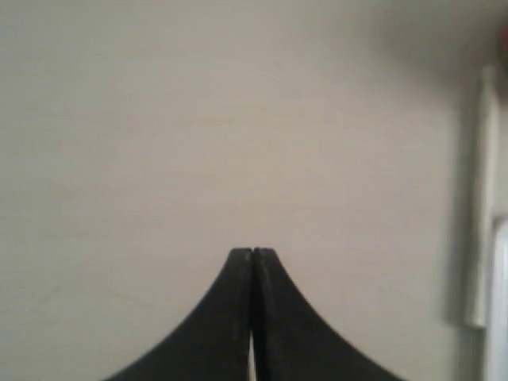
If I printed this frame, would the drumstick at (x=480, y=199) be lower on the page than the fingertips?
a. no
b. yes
a
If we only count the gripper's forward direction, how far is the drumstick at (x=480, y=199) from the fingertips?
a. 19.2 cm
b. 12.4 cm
a
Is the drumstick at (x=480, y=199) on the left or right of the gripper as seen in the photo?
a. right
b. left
a
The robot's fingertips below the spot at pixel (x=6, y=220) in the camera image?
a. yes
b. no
a
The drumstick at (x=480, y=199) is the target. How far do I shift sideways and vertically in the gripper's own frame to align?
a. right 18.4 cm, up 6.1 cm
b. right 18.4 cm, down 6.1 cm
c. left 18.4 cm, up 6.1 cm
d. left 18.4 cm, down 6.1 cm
b
